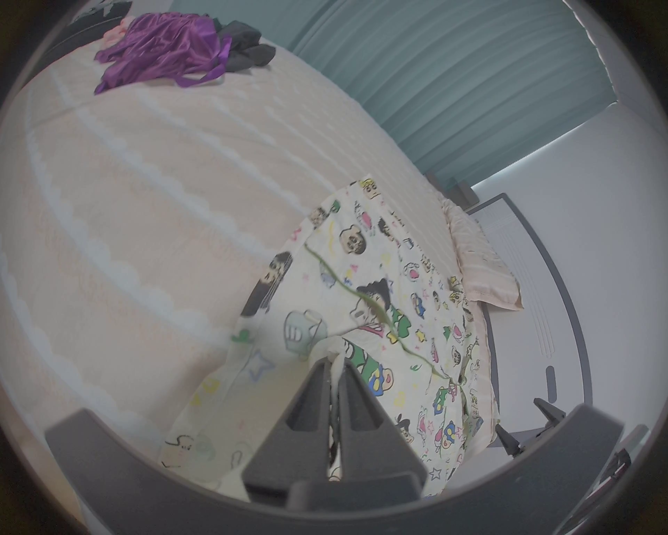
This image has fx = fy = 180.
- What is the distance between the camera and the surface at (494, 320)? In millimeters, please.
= 682
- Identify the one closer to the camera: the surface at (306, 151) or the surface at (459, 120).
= surface at (306, 151)
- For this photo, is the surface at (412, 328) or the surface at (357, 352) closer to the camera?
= surface at (357, 352)
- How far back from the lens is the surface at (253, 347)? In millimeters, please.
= 113
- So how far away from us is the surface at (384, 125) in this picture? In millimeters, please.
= 1087
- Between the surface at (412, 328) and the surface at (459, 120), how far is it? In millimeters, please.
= 1570
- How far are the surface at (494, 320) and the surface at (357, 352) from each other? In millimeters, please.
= 954
